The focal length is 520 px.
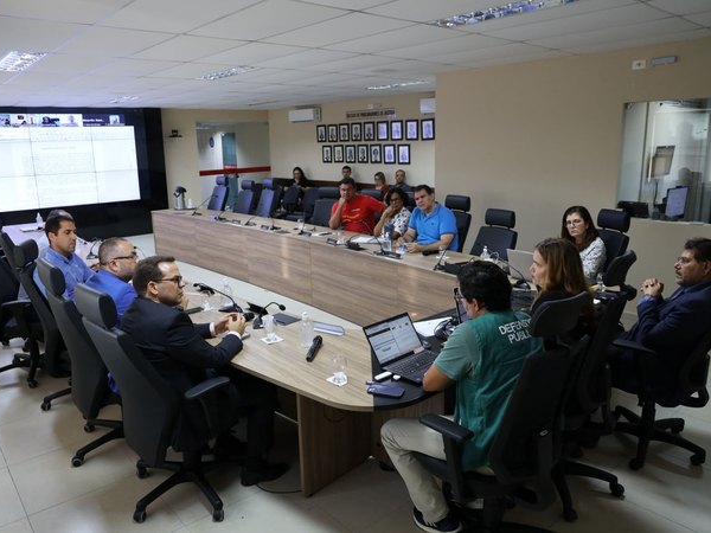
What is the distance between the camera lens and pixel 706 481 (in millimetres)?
2737

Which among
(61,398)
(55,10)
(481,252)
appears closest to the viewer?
(55,10)

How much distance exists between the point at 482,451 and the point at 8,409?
130 inches

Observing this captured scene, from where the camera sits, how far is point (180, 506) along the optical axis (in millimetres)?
2546

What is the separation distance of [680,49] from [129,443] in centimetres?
534

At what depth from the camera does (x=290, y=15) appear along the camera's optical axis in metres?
3.34

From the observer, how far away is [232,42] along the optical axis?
13.4 feet

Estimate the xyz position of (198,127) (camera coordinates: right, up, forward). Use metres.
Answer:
(-4.00, 3.54, 13.22)

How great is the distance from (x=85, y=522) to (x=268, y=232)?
4061 mm

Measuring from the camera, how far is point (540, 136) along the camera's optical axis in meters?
5.82

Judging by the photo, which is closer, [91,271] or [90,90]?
[91,271]

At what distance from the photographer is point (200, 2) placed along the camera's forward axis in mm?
2983

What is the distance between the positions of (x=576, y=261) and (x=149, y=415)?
206 centimetres

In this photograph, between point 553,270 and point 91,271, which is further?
point 91,271

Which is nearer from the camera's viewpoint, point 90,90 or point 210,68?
point 210,68

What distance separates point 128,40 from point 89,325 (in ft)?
8.40

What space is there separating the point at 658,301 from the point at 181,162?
10071 millimetres

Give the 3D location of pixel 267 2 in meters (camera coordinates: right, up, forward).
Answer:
(-0.52, 1.54, 3.04)

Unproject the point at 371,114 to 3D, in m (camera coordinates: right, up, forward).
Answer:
(0.30, 2.84, 9.81)

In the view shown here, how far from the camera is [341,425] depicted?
2.69 metres

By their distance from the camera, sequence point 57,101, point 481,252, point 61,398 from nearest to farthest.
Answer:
point 61,398 < point 481,252 < point 57,101

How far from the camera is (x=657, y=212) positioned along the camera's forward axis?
528 cm

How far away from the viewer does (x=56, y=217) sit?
3.59 m
